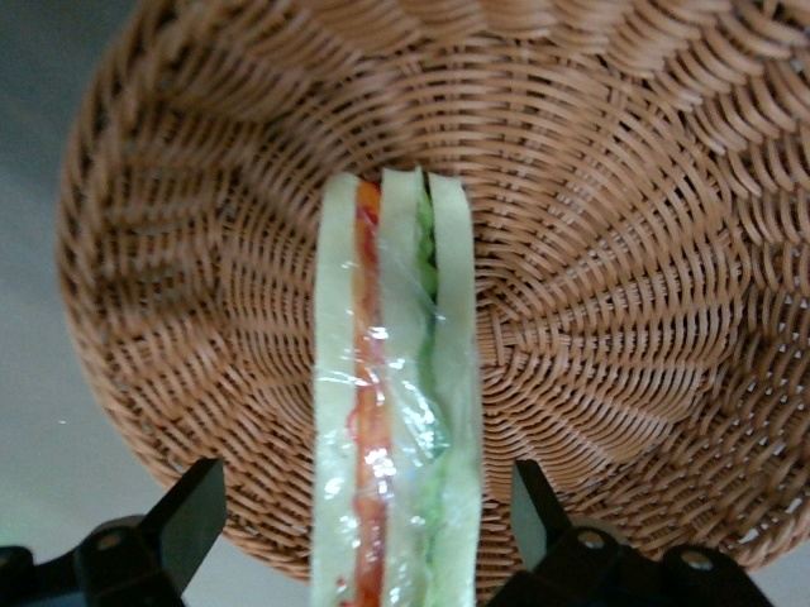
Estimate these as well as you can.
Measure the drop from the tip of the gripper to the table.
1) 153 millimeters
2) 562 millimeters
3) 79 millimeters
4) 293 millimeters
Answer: 3)
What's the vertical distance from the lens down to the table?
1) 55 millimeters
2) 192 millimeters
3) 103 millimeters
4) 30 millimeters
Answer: 2)
